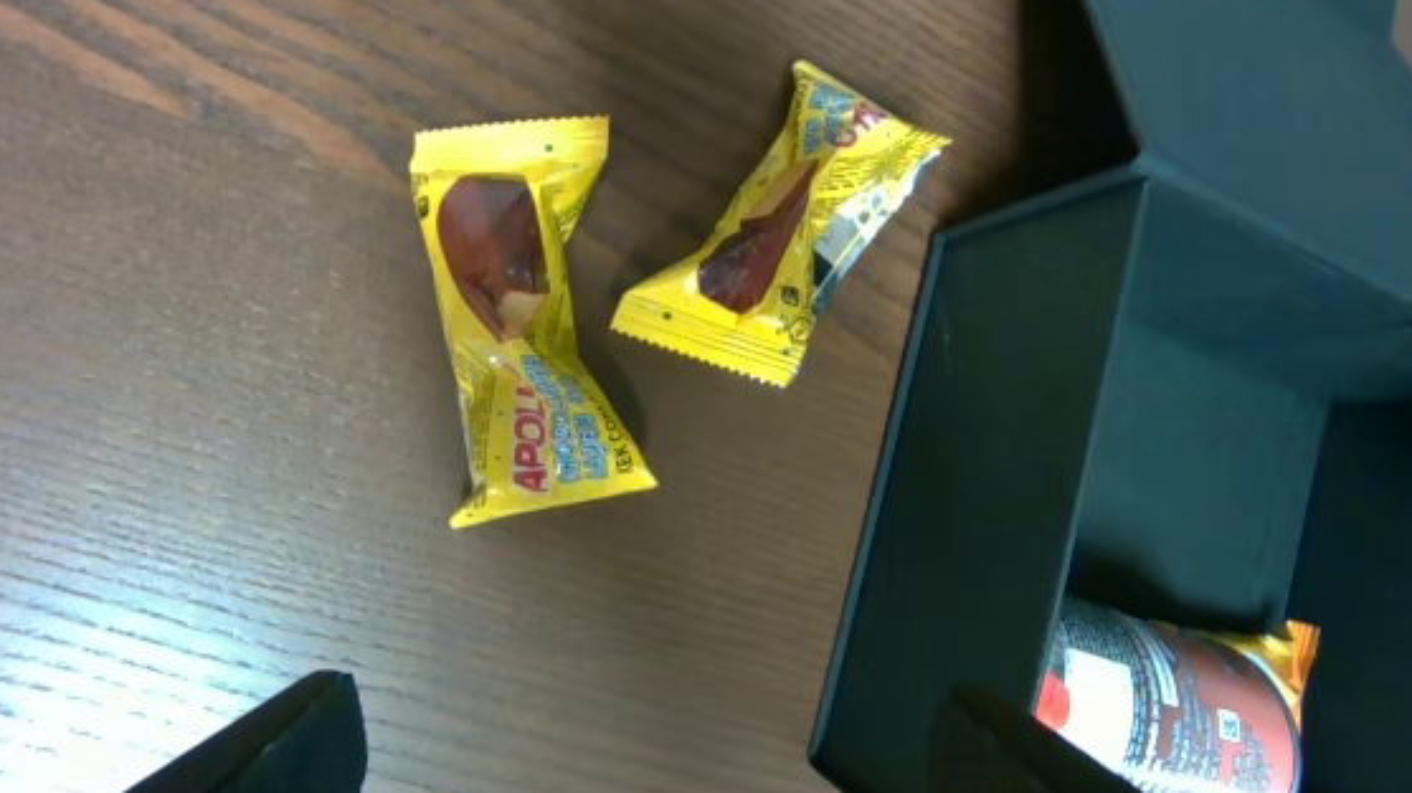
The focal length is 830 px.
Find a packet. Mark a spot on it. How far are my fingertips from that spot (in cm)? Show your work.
Where the fingertips would meet: at (632, 718), depth ≈ 9.5 cm
Packet: at (508, 173), depth ≈ 21.5 cm
Ahead = object depth - fingertip depth = 21.5 - 9.5 = 12.0 cm
Right of the fingertips ≈ -3.4 cm
Down from the fingertips ≈ -10.0 cm
Total distance = √(ahead² + right² + down²) = √(12.0² + (-3.4)² + (-10.0)²) = 16.0 cm
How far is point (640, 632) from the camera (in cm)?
24.7
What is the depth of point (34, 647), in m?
0.20
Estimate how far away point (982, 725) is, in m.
0.08
